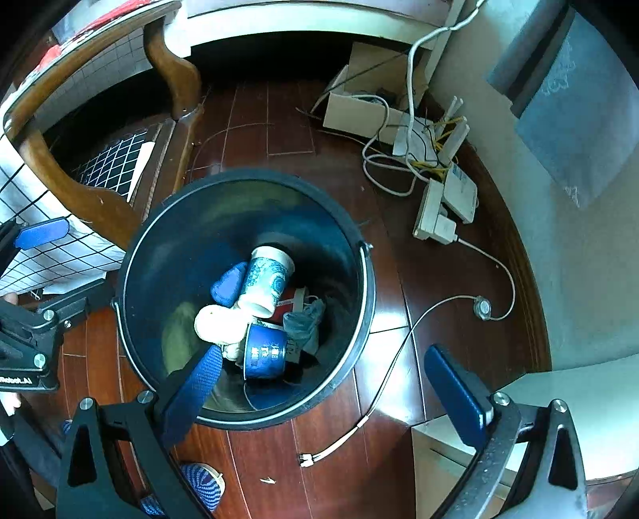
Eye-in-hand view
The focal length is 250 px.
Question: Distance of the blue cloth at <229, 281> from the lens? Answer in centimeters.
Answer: 33.7 cm

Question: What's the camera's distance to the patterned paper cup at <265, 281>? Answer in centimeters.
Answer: 32.4 cm

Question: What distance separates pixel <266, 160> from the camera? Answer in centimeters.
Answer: 54.2 cm

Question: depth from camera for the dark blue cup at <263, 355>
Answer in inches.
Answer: 11.4 in

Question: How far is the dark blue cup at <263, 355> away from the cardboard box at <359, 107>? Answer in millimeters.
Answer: 584 mm

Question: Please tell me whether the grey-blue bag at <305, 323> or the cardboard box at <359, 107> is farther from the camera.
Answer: the cardboard box

